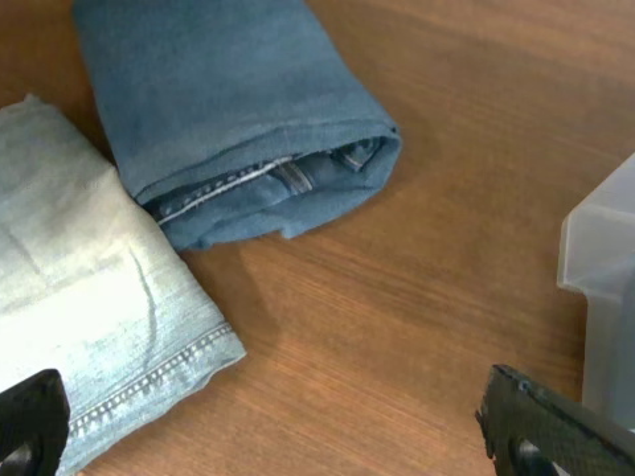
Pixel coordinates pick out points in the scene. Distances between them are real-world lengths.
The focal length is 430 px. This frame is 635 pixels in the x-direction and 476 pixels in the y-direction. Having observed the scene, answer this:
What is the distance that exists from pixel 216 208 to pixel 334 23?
23.8 cm

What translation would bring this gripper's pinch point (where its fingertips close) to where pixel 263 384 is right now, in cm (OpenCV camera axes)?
(-2.6, 6.3, 18.8)

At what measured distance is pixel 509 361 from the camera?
300 millimetres

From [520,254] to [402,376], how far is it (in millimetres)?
129

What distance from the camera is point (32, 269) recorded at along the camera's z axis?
0.26 metres

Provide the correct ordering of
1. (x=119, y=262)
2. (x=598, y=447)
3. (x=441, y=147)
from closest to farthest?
(x=598, y=447)
(x=119, y=262)
(x=441, y=147)

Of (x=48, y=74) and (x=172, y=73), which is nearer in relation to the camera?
(x=172, y=73)

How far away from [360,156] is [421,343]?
0.14 metres

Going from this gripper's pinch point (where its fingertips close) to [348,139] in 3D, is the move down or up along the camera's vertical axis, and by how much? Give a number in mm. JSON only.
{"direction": "up", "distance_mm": 100}

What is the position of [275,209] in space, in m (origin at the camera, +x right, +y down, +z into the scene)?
(-0.030, -0.020, 0.303)

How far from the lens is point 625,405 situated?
9.23 inches

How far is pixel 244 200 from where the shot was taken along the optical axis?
11.52 inches

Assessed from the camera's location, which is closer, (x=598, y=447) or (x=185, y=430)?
(x=598, y=447)

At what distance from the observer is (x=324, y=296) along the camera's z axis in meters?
0.31

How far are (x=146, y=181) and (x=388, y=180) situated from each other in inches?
7.24

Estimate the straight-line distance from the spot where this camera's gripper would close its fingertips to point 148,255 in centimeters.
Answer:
19.8

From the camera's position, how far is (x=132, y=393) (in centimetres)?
23.7

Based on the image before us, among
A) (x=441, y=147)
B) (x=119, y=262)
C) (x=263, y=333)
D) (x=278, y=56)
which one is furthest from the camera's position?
(x=441, y=147)

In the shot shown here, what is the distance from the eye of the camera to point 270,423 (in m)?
0.27

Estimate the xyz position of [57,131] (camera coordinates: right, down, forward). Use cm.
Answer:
(-19.1, -7.9, 29.9)

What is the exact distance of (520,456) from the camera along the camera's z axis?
0.09 metres

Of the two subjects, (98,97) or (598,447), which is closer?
(598,447)

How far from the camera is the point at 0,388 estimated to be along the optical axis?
0.23 m

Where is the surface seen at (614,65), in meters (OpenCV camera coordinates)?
(0.265, -0.155, 0.408)

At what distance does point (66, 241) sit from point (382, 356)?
22.4 centimetres

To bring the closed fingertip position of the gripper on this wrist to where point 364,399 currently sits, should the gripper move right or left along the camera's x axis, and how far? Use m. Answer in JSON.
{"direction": "right", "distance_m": 0.040}

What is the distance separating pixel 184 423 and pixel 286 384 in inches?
2.77
